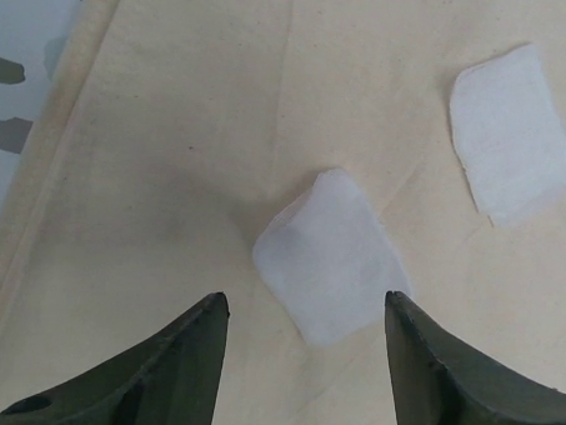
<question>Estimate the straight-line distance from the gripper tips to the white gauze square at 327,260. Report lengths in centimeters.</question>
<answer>4.6</answer>
